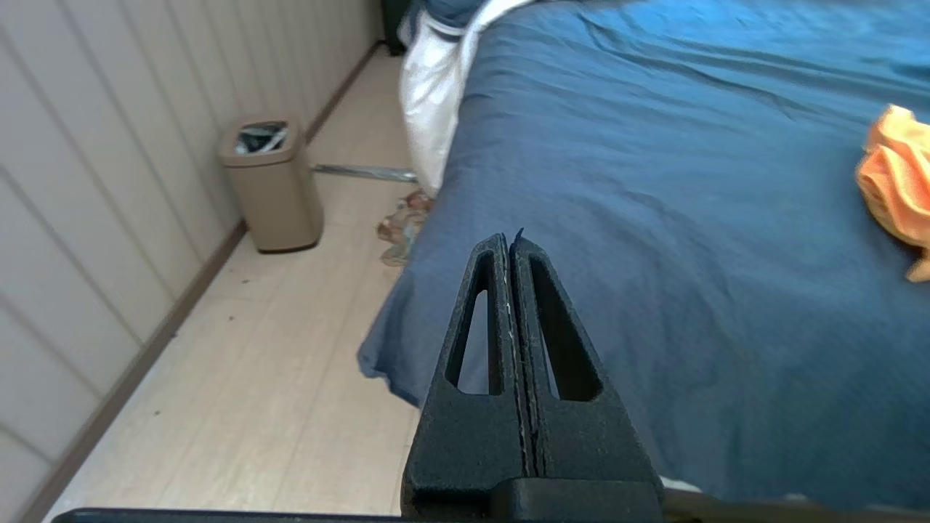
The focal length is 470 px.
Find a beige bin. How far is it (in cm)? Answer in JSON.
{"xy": [269, 175], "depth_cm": 102.8}
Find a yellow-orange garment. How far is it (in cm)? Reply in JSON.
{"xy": [892, 175], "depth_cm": 37.5}
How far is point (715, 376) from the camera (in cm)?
37.4
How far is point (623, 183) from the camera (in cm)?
42.5
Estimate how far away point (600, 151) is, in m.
0.463
